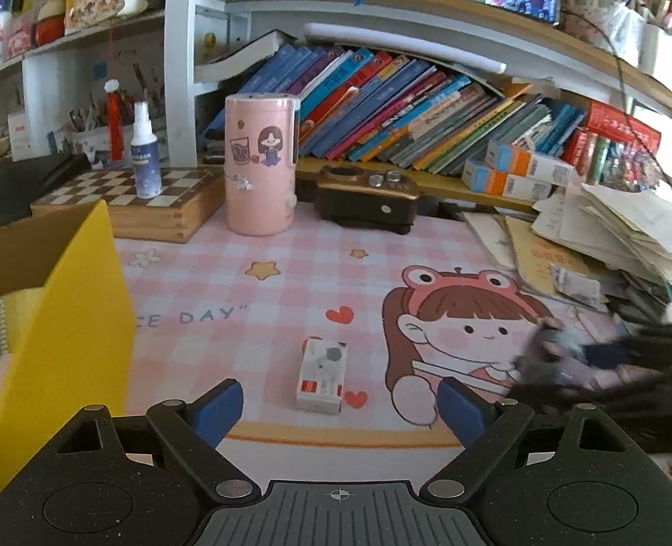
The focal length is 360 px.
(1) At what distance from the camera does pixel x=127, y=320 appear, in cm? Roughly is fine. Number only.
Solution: 25
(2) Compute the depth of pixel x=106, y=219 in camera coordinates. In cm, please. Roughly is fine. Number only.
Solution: 22
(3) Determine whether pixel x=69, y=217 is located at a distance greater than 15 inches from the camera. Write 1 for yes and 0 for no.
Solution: 0
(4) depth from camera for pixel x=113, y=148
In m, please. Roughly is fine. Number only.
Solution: 0.48
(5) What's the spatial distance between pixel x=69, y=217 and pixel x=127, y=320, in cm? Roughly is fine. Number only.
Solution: 9
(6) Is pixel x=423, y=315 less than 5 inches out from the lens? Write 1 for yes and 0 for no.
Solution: 0
